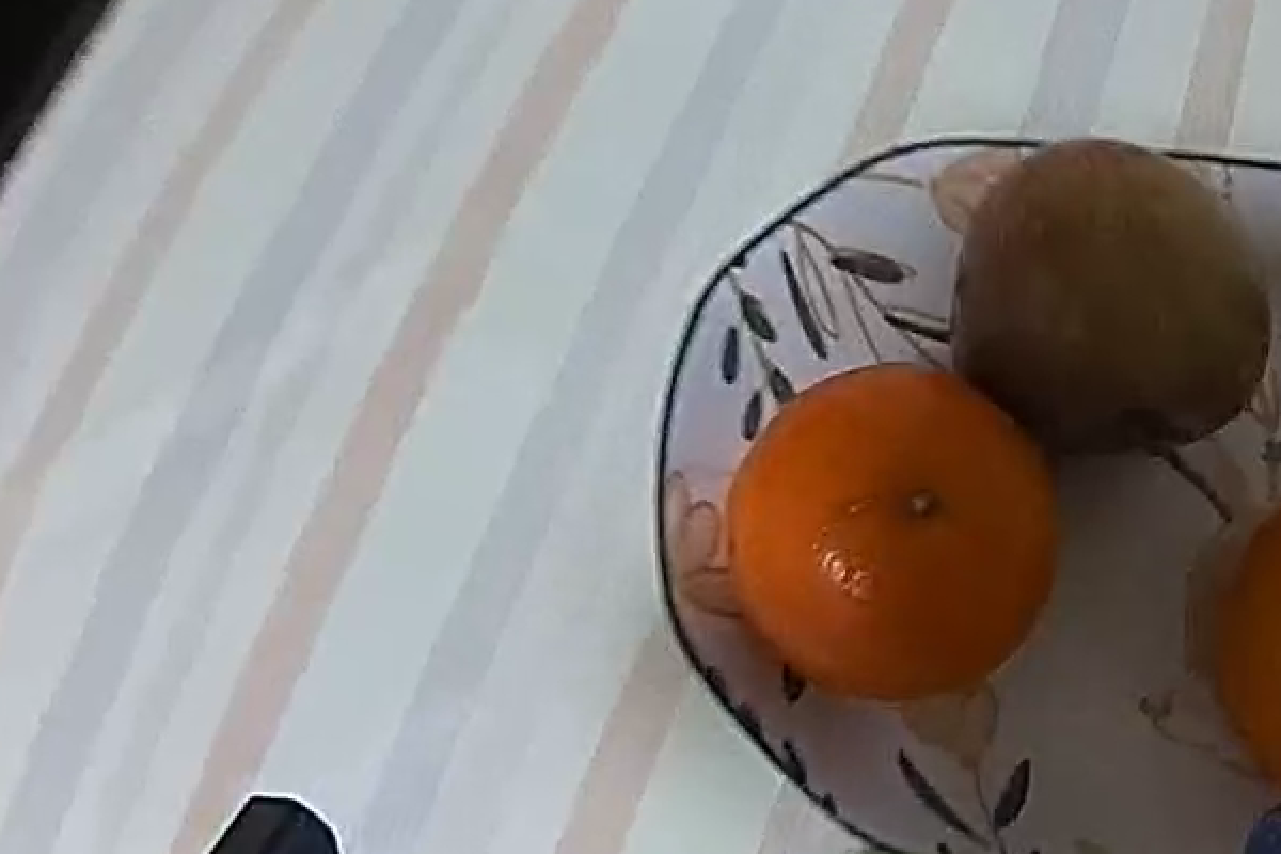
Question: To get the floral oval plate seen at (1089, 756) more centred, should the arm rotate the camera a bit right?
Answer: yes

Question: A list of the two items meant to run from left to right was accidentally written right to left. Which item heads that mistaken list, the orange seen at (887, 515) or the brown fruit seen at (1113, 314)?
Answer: the brown fruit

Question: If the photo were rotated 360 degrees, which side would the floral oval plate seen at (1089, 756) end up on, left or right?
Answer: right

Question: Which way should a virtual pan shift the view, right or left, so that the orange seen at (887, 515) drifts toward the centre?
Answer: right

